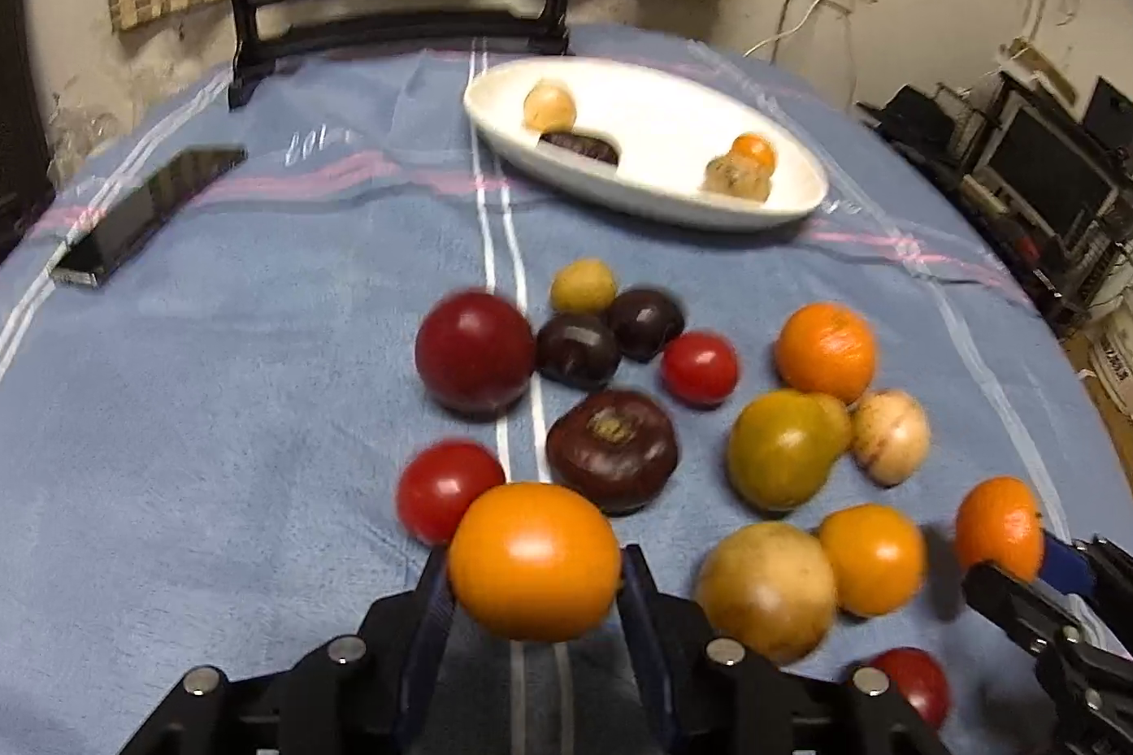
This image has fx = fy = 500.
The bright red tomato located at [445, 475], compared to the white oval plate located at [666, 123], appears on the left side in the image.
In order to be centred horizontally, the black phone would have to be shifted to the right.
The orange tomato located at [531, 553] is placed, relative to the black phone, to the right in this shot.
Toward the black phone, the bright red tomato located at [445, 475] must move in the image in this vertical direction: up.
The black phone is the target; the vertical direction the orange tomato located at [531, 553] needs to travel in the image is up.
